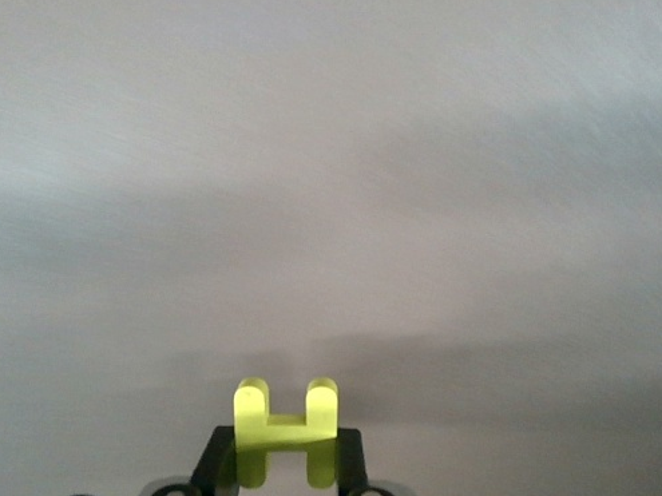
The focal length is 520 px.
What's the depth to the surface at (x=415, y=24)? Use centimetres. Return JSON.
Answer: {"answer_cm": 17.6}
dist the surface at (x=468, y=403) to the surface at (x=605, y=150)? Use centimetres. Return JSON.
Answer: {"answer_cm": 10.3}
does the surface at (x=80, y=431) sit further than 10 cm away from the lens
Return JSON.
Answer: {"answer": true}
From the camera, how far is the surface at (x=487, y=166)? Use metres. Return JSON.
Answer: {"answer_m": 0.183}
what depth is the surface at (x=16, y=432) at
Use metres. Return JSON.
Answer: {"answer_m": 0.208}
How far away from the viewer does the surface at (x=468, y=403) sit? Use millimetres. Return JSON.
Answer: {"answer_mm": 198}
